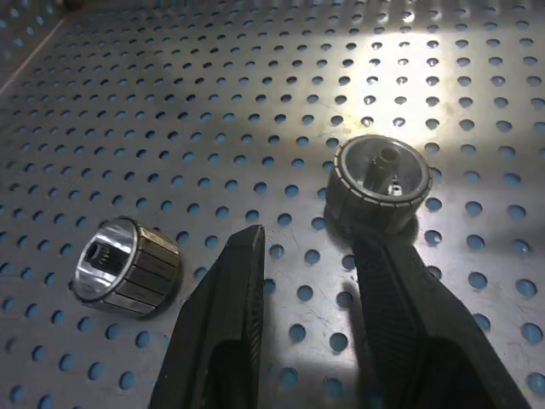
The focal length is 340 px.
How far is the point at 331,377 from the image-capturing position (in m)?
0.107

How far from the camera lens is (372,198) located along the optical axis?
11.0 centimetres

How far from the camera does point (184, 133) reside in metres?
0.184

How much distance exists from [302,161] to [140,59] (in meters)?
0.160

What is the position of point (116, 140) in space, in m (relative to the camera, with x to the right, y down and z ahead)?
(-0.093, -0.040, 0.195)

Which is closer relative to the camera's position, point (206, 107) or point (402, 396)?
point (402, 396)

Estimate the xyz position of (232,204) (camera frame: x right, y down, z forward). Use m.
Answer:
(-0.018, -0.001, 0.152)

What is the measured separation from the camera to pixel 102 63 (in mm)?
245

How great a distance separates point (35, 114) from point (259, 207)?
0.198 metres

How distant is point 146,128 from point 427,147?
0.153 meters

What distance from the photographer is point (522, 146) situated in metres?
0.136

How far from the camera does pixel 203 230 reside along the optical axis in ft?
0.488

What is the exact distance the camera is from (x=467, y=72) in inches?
6.45

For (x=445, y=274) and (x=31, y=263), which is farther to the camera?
(x=31, y=263)

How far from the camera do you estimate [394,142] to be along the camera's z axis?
0.120 meters

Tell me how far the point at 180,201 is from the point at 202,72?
9.7cm

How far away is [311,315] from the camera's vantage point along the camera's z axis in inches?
4.66

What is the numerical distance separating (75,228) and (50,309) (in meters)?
0.041

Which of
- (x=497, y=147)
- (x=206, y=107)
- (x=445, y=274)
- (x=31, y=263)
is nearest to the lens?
(x=445, y=274)

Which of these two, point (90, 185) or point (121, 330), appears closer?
point (121, 330)

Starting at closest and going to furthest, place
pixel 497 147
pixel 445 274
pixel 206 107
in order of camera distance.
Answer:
pixel 445 274, pixel 497 147, pixel 206 107

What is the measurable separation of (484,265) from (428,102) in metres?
0.084

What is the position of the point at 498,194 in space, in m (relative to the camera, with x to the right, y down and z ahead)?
(0.088, -0.005, 0.127)
